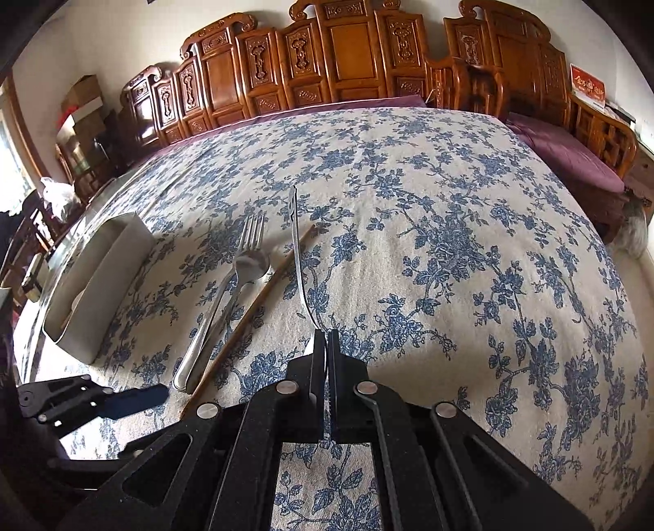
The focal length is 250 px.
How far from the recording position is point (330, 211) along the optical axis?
0.255 metres

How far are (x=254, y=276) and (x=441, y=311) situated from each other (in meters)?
0.156

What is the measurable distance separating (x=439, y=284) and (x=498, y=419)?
0.361 feet

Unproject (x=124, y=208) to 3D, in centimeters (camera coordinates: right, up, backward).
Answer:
(-47.4, 15.9, -43.9)

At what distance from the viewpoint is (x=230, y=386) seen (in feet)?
0.515

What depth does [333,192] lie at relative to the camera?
0.909 feet

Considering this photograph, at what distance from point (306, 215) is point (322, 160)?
12.8 centimetres

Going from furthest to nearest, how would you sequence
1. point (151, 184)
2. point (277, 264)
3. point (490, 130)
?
point (151, 184) → point (490, 130) → point (277, 264)

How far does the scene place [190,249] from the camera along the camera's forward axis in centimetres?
26.5

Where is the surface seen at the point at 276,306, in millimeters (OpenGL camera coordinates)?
(-39, -24, -194)

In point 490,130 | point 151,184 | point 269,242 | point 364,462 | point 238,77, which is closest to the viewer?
point 364,462

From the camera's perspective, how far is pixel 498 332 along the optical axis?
0.472 feet

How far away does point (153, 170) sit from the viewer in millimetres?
557

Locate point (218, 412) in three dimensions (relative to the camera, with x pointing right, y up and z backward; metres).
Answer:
(-0.033, -0.041, -0.063)

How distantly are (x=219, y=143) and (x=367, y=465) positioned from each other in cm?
66.3

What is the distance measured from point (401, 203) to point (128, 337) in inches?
12.70

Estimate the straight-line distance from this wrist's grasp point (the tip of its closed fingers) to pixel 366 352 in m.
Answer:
0.041

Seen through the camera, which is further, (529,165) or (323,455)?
(529,165)

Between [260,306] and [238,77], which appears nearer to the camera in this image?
[260,306]

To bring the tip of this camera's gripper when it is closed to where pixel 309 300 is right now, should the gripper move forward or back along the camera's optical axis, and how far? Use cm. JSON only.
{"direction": "forward", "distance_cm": 6.3}

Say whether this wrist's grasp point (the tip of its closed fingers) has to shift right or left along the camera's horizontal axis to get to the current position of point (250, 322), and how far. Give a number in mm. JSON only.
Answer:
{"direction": "left", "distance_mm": 60}

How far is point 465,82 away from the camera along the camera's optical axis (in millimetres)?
418

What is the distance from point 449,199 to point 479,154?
153 mm

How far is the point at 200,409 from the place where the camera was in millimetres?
63

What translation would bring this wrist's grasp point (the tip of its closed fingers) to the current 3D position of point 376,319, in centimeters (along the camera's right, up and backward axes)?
(3.5, 0.6, -4.3)

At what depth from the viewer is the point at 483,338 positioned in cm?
14.5

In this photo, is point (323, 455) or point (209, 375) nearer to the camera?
point (323, 455)
